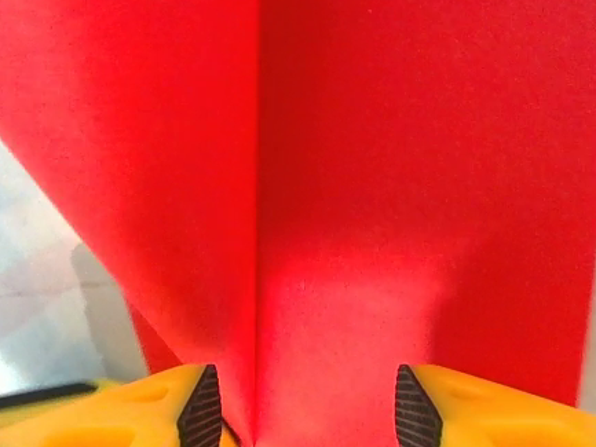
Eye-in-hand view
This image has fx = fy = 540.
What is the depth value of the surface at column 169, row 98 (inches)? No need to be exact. It's about 4 inches away.
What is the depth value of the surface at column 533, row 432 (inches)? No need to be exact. It's about 3 inches away.
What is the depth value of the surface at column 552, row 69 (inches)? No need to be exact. It's about 3 inches away.
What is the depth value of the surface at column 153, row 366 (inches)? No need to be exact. It's about 6 inches away.
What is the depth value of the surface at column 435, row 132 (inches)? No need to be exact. It's about 3 inches away.
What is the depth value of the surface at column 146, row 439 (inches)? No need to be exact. It's about 3 inches away.
